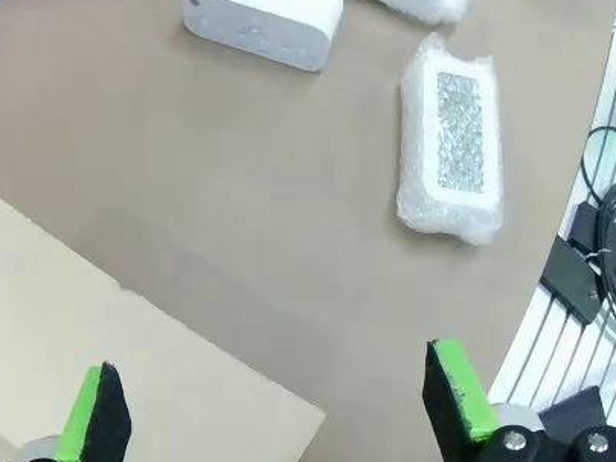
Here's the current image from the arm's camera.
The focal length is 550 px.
Q: What's the distance from my viewpoint to the point at x=436, y=2 in cm? No need to be exact.
A: 50 cm
Q: So how far away from us is the point at x=0, y=235 in this picture in cm? No need to be exact.
A: 30 cm
Q: Which has more distance from the camera: the point at x=613, y=444 or the point at x=609, y=9?
A: the point at x=609, y=9
Q: Who's closer to the camera, the point at x=171, y=162 or the point at x=9, y=369?
A: the point at x=9, y=369
Q: How far does the camera sit from the point at x=281, y=208 in cm? No need to be exact.
A: 46 cm
Q: Find the real distance, not the image one, between the point at x=9, y=369 and the point at x=609, y=9. (in cm) No need to be exact.
A: 77 cm
Q: Can you estimate how far the point at x=281, y=208 is from the point at x=171, y=162 in cm? No need to be exact.
A: 10 cm
